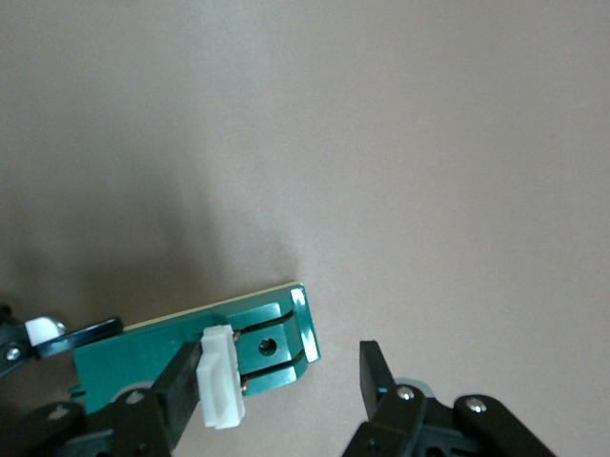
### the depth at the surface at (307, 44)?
24.0 cm, roughly.

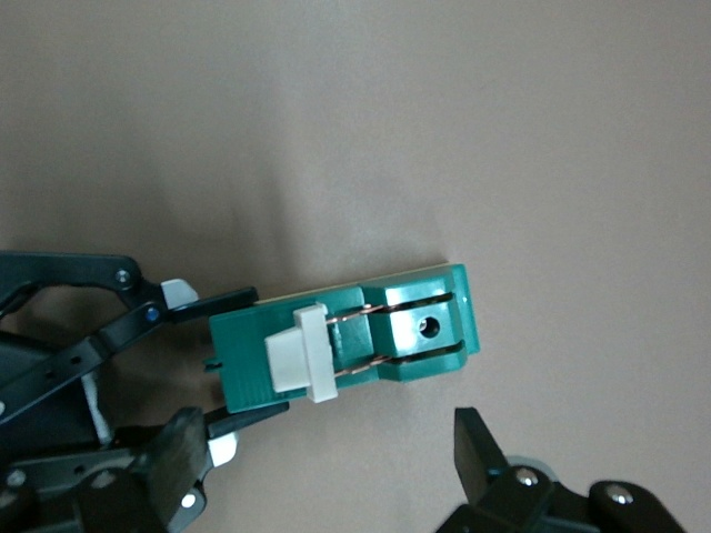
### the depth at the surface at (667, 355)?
24.8 cm, roughly.

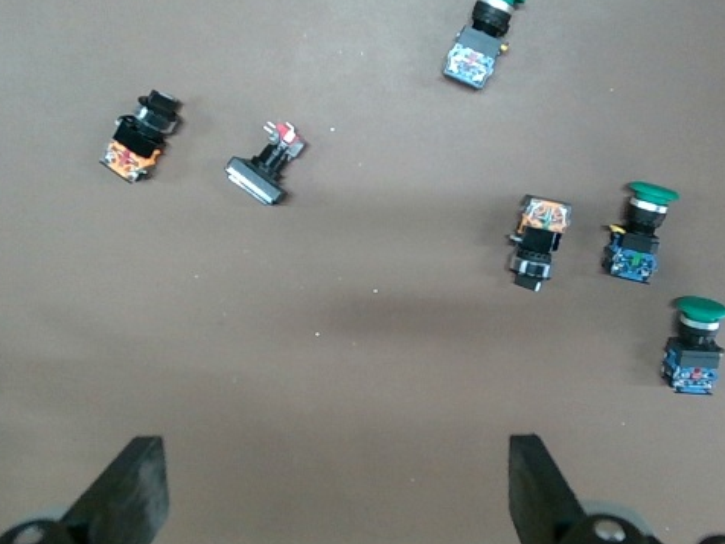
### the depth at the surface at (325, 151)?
50.1 cm, roughly.

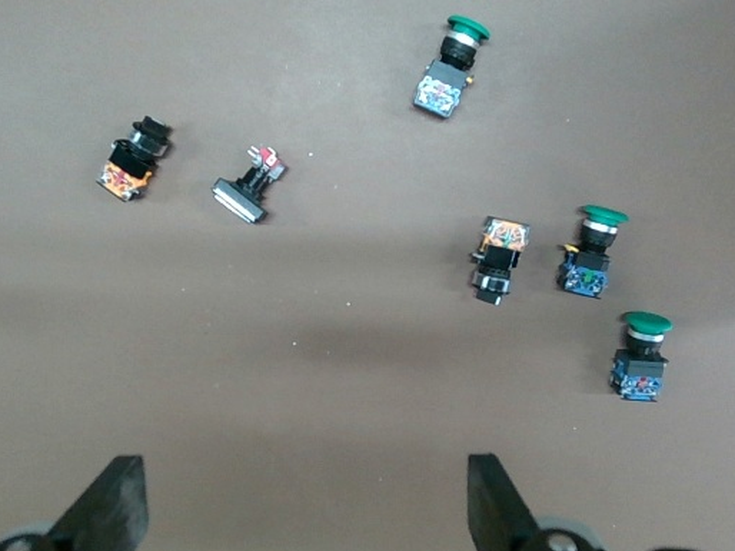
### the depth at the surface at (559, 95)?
49.4 cm, roughly.

